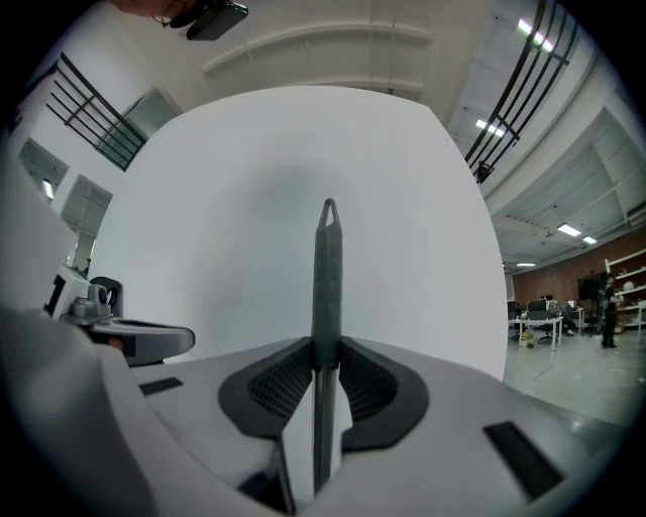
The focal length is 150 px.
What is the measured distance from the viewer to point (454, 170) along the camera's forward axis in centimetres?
31.5

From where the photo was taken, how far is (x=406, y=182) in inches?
12.52
